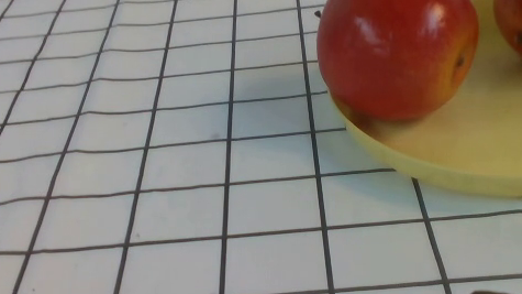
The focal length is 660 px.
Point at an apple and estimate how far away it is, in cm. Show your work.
Position in the image: (398, 34)
Opposite edges: (321, 14), (471, 64)
Apparent size = √((471 − 321)² + (64 − 14)²) = 158 px
Actual size ≈ 8.2 cm
Distance = focal length × actual size ÷ apparent size = 660 × 8.2 ÷ 158 = 34.3 cm
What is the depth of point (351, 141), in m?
0.36
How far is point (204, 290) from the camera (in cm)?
29.9
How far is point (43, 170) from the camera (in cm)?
38.3
